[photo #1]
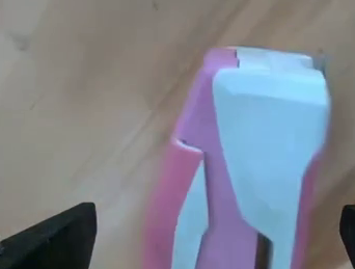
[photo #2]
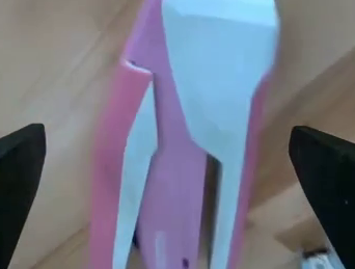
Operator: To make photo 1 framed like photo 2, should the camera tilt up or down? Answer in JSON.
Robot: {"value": "down"}
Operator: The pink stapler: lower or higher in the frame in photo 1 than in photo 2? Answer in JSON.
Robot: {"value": "lower"}
